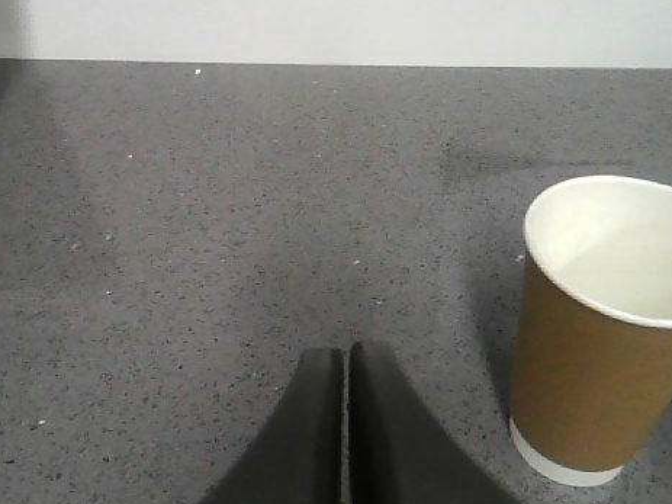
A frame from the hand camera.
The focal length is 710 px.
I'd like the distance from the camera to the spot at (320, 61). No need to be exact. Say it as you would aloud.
Sixty-seven centimetres.
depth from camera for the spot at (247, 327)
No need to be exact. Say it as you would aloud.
Forty-two centimetres.
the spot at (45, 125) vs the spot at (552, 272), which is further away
The spot at (45, 125).
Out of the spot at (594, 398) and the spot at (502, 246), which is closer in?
The spot at (594, 398).
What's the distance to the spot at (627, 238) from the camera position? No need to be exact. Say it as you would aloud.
Thirty-three centimetres.
